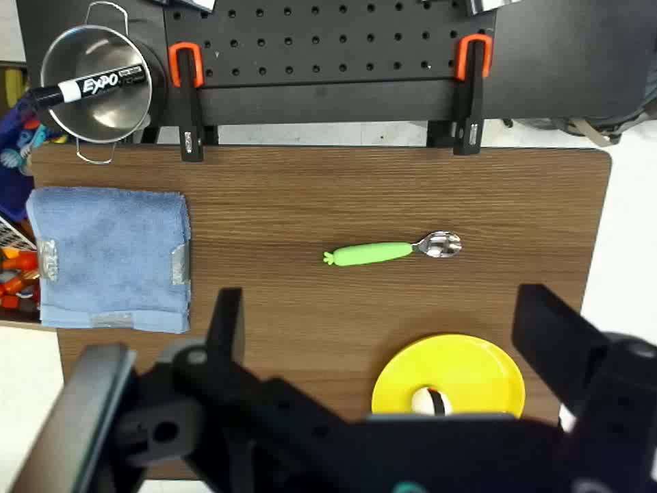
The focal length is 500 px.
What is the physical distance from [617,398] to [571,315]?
46 mm

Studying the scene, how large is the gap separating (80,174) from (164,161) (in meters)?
0.09

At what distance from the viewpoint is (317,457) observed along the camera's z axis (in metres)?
0.08

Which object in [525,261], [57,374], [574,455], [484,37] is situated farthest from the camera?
[57,374]

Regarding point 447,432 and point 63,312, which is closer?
point 447,432

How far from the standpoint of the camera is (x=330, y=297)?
1.920ft

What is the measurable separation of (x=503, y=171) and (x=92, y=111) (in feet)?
1.36

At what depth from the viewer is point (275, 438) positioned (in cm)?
8.2

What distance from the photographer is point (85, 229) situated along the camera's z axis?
0.51 metres

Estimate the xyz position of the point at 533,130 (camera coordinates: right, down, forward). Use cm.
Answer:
(40.8, -23.3, 103.5)

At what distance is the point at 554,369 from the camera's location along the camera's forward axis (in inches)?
5.61

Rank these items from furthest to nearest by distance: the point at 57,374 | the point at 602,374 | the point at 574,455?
1. the point at 57,374
2. the point at 602,374
3. the point at 574,455

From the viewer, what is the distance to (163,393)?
0.11m

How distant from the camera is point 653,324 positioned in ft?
4.18

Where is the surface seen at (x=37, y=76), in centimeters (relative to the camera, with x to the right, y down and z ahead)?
(-28.9, -16.9, 48.2)

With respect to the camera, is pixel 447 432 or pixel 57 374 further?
pixel 57 374

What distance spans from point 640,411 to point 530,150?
1.637 feet

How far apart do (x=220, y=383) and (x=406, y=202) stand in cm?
47.0

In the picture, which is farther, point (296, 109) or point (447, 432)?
point (296, 109)

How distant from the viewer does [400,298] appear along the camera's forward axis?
1.935ft

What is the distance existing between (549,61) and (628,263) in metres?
0.90

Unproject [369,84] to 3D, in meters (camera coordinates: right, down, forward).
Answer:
(0.039, -0.158, 0.495)

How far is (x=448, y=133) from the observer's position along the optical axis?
53.4 cm
